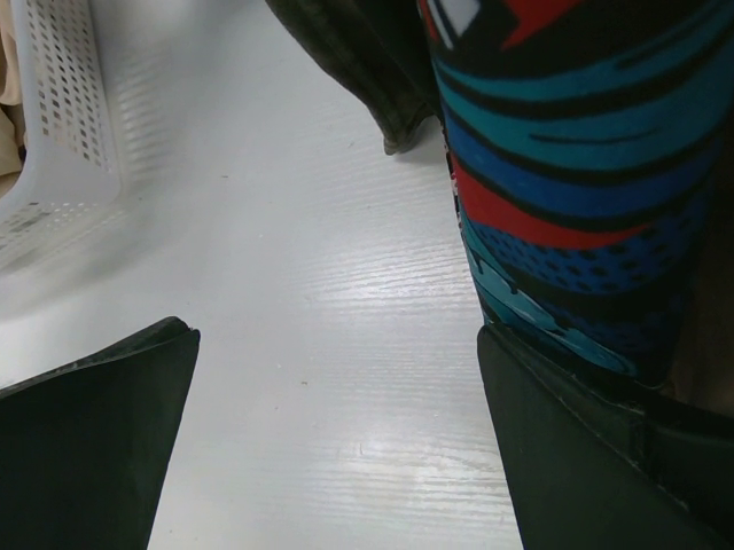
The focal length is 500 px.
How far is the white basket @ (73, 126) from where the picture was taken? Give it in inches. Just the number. 14.6
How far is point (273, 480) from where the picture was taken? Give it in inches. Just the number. 13.1
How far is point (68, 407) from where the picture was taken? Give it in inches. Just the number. 3.3
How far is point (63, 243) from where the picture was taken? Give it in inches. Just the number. 17.6
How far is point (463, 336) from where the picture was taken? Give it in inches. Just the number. 11.6
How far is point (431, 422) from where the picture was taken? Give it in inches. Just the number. 11.7
